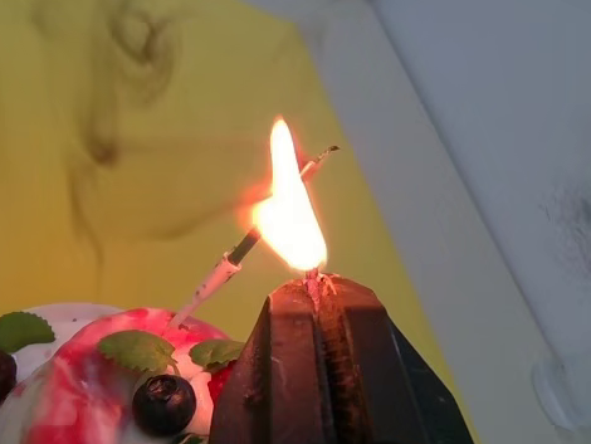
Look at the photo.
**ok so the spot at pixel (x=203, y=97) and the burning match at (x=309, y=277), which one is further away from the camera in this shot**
The spot at pixel (x=203, y=97)

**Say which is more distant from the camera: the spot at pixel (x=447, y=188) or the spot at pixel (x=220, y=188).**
The spot at pixel (x=447, y=188)

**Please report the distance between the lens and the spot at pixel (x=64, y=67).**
Approx. 0.262 m

